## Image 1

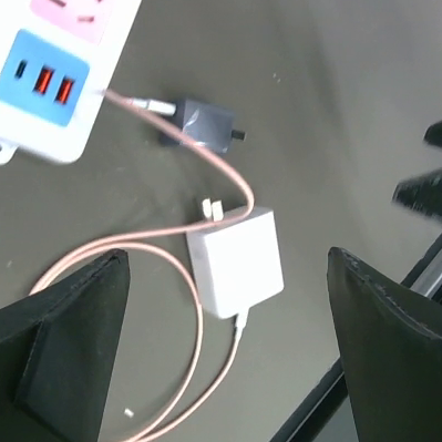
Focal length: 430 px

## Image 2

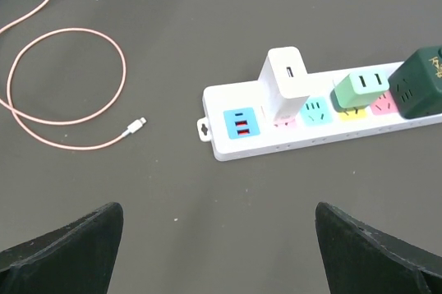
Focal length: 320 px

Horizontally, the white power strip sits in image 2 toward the right.
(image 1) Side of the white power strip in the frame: left.
